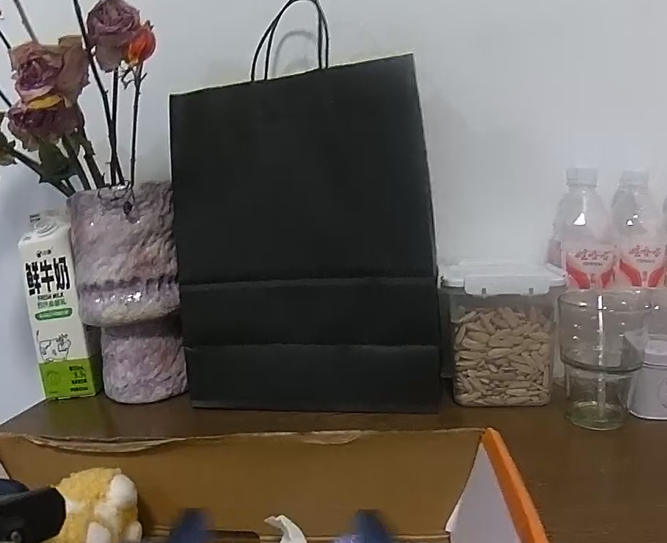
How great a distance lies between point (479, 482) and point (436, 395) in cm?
23.2

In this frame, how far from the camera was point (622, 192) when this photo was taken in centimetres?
52.5

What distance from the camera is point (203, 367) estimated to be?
21.22 inches

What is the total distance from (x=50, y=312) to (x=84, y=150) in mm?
211

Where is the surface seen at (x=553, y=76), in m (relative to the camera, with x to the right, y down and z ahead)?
(0.239, -0.223, 0.539)

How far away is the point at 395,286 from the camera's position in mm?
490

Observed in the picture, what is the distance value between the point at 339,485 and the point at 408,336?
0.727 feet

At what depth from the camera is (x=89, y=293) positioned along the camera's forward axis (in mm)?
546

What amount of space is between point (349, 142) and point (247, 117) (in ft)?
0.340

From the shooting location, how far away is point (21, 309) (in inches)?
28.53

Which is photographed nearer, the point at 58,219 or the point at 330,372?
the point at 330,372

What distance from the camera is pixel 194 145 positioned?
524mm

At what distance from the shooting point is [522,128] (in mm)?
555

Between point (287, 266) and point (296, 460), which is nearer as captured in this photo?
point (296, 460)

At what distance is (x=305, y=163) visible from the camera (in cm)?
50.0

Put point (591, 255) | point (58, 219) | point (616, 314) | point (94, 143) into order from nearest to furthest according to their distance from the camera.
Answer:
point (616, 314)
point (591, 255)
point (94, 143)
point (58, 219)

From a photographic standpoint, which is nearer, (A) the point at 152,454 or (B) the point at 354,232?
(A) the point at 152,454

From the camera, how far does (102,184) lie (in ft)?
1.774

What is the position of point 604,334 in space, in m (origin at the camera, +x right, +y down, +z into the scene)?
(0.249, 0.046, 0.455)

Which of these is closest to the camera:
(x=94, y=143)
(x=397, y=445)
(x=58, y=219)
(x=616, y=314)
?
(x=397, y=445)

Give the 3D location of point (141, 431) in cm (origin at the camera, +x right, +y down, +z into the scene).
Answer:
(-18.6, 15.2, 49.1)

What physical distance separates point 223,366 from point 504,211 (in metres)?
0.340

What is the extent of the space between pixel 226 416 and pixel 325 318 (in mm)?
140
